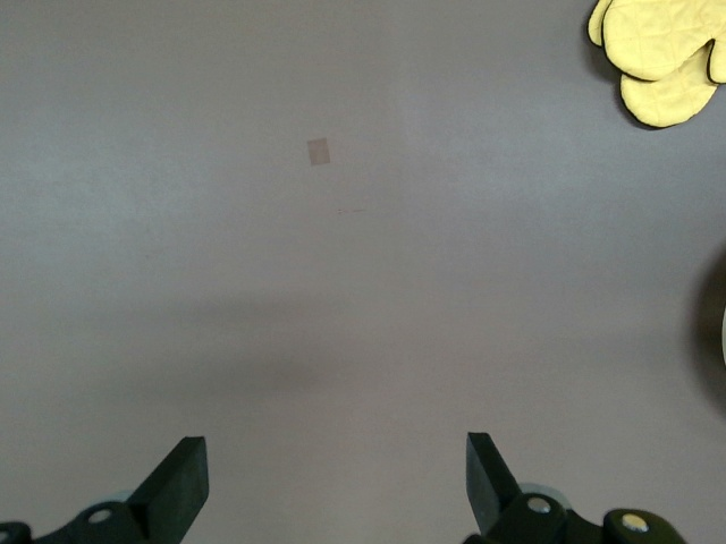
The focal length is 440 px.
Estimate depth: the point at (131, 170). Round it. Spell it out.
fifty-four centimetres
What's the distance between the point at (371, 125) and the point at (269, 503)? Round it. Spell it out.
fifty-one centimetres
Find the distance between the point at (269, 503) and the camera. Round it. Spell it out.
fifty-nine centimetres
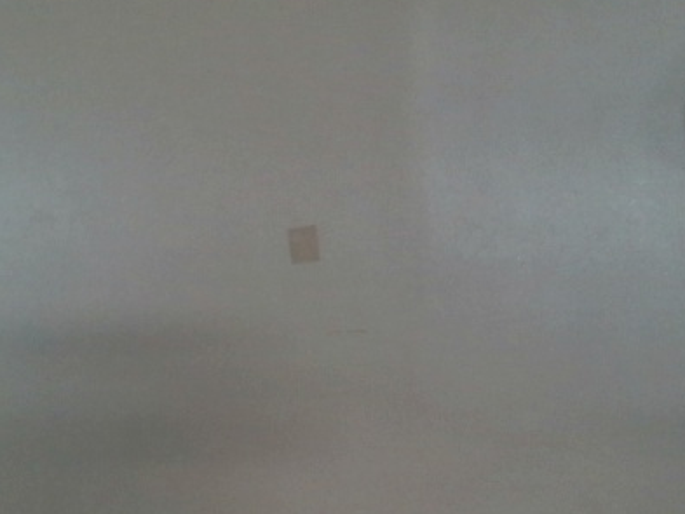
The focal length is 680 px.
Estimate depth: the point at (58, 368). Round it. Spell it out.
fifty-seven centimetres
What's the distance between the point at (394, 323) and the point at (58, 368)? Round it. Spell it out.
twenty-nine centimetres
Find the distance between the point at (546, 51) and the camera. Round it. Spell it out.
fifty-six centimetres
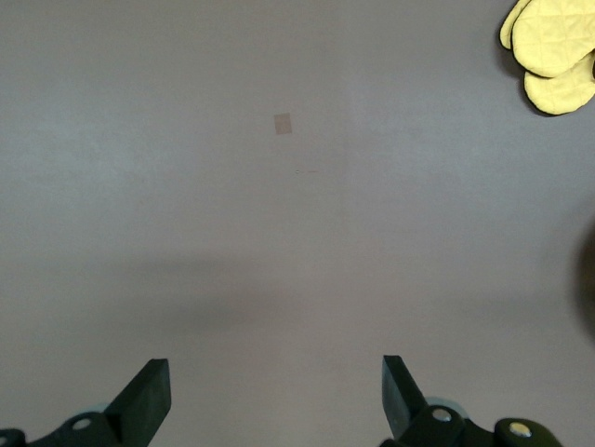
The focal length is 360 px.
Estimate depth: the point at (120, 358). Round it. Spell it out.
fifty-nine centimetres
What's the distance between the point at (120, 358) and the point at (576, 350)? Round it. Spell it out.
seventy-three centimetres
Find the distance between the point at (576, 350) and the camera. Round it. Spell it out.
fifty-five centimetres
